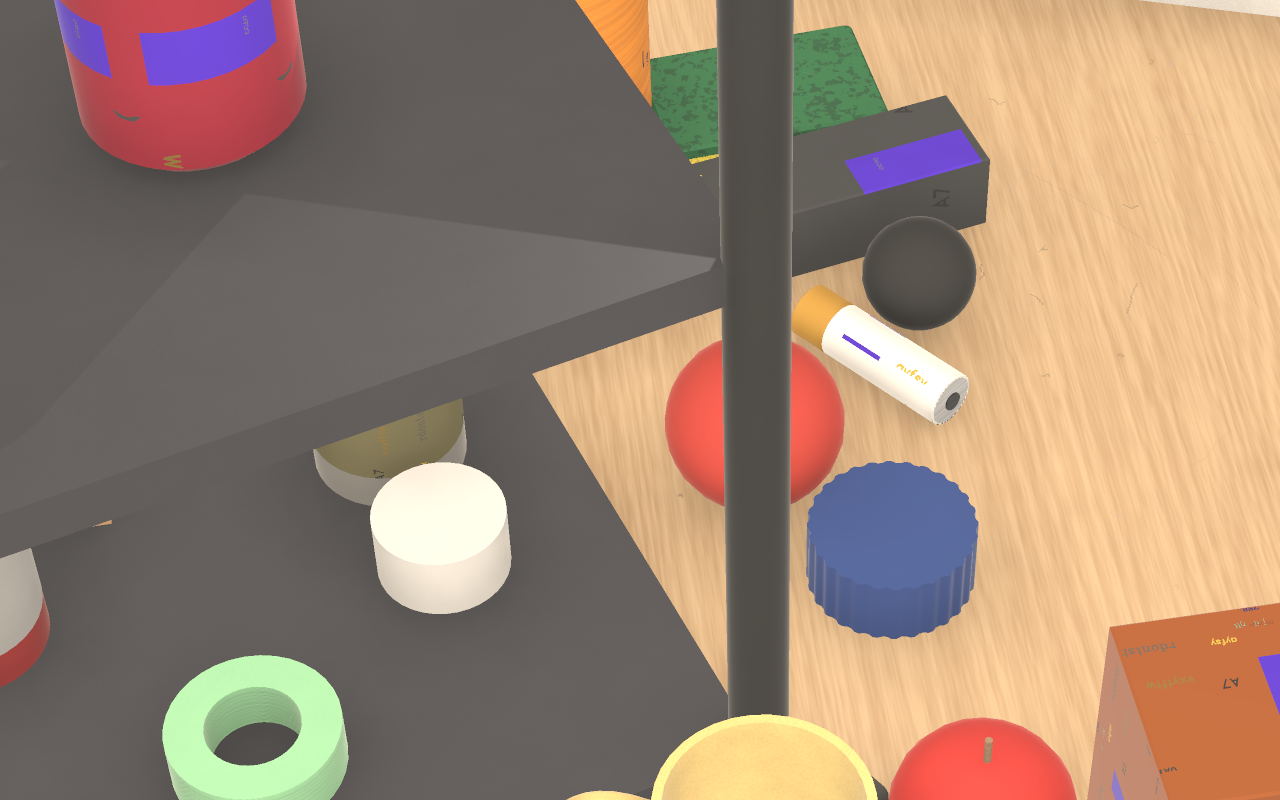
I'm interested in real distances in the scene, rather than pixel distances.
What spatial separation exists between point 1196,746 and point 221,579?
38.1cm

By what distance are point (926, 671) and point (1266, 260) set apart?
24.4 cm

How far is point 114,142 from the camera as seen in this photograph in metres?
0.84

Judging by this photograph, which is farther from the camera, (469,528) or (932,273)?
(932,273)

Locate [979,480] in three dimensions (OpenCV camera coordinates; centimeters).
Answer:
(12.2, 2.9, 108.2)

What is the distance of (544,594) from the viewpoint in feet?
3.38

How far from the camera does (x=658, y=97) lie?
1.19 meters

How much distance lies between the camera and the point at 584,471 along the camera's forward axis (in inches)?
42.11

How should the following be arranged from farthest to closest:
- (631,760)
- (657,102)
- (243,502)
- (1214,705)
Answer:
(657,102) → (243,502) → (631,760) → (1214,705)

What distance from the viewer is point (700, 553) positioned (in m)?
1.06

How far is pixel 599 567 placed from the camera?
1.04m

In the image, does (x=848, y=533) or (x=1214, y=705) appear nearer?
(x=1214, y=705)

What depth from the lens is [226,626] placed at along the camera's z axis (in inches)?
40.37

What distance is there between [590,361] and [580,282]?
1.025 ft

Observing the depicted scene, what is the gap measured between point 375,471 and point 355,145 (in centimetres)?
21.3

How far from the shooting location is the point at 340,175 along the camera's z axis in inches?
33.47

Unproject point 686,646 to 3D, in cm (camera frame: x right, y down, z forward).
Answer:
(1.6, 8.3, 101.3)
